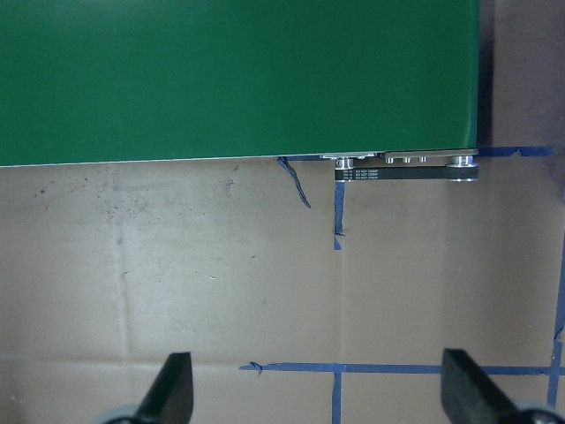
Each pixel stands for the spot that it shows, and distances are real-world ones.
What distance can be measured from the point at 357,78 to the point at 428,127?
0.240ft

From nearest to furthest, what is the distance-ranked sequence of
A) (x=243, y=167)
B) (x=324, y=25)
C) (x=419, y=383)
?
(x=324, y=25) → (x=243, y=167) → (x=419, y=383)

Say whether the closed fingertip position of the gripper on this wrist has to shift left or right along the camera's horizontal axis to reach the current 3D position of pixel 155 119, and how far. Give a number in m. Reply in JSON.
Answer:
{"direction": "left", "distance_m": 0.125}

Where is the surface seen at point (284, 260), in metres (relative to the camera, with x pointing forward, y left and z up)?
(0.450, -0.001, -0.051)

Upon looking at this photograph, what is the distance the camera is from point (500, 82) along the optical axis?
401 millimetres

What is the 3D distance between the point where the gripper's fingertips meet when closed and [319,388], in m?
0.347

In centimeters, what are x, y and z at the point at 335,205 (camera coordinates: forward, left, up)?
(43.5, -5.5, 0.9)

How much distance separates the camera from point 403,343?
0.457 m

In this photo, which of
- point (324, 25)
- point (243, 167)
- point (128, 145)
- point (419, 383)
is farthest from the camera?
point (419, 383)

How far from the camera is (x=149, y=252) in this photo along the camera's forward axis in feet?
1.505

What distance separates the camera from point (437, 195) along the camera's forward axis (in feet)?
1.396

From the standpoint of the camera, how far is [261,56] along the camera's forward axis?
34.9 centimetres

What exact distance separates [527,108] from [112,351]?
1.718 ft

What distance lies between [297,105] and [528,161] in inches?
9.70

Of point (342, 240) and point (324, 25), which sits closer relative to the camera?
point (324, 25)

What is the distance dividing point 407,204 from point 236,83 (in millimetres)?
213

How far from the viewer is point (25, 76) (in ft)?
1.210

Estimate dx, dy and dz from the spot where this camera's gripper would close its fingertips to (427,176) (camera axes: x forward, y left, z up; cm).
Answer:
(19.8, -11.4, 9.0)

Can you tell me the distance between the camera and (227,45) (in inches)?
13.77

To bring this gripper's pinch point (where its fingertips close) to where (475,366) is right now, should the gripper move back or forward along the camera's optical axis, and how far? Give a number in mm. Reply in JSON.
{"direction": "back", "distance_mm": 30}

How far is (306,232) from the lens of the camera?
442 mm

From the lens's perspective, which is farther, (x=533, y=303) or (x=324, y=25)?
(x=533, y=303)

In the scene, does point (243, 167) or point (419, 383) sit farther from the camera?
point (419, 383)

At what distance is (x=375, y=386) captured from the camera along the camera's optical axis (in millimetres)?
469

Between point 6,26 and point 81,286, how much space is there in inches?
10.79

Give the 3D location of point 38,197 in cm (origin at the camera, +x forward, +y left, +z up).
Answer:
(45.5, 27.3, 1.8)

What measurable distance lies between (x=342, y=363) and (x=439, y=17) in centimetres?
36.2
